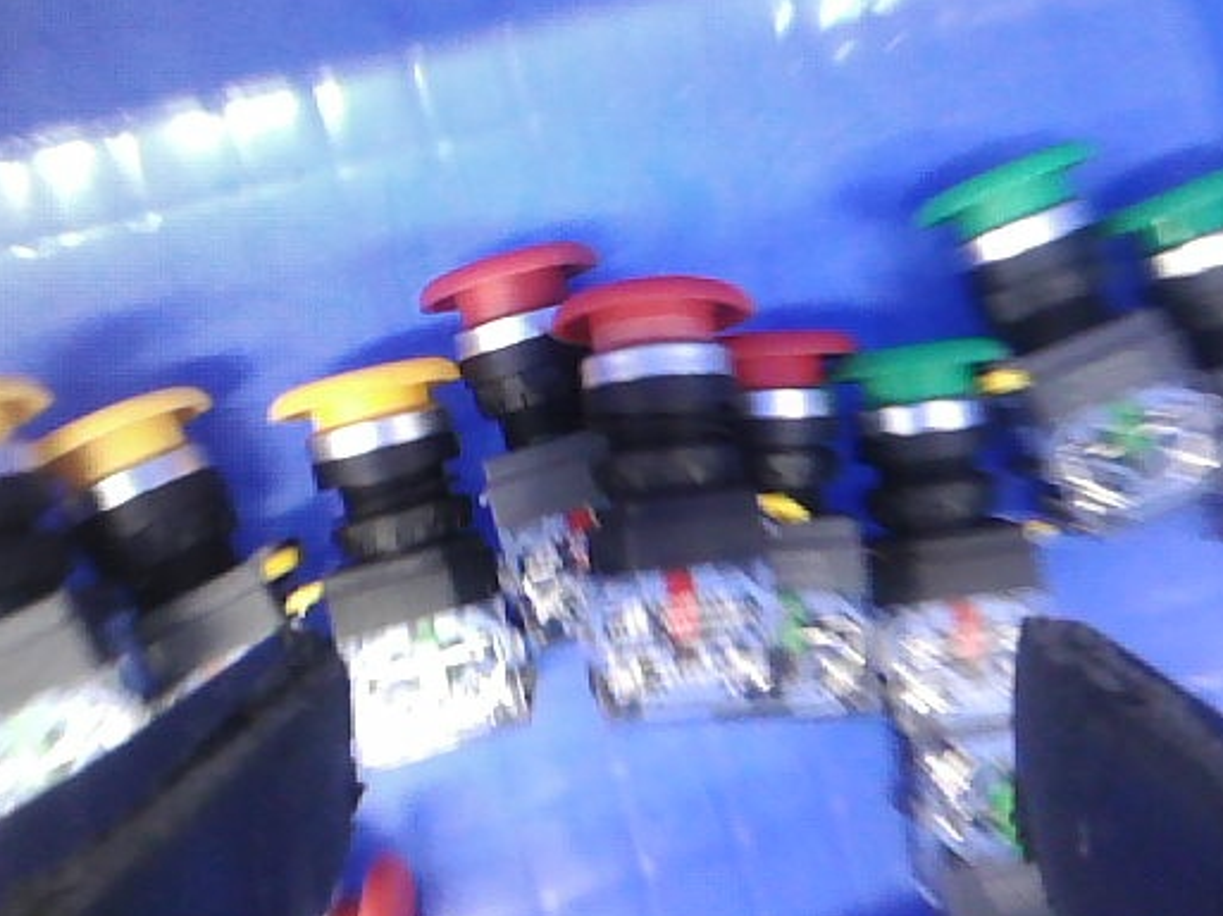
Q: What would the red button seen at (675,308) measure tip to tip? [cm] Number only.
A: 3.7
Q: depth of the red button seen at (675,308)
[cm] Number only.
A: 21.1
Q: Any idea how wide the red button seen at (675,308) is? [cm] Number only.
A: 1.2
